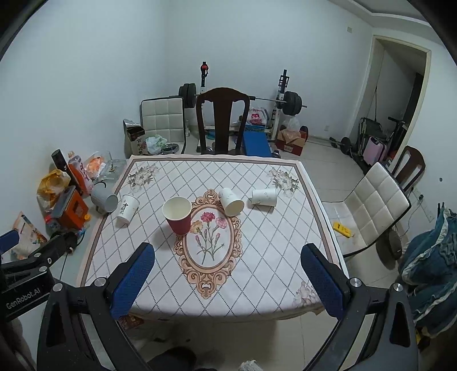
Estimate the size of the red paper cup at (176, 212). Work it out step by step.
Real size ~ 11.3 cm
Opposite edges: (175, 233), (177, 196)
Apparent size = sqrt((177 - 175)**2 + (233 - 196)**2) = 37 px
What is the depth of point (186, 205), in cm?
49.5
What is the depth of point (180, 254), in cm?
49.5
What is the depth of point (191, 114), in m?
2.235
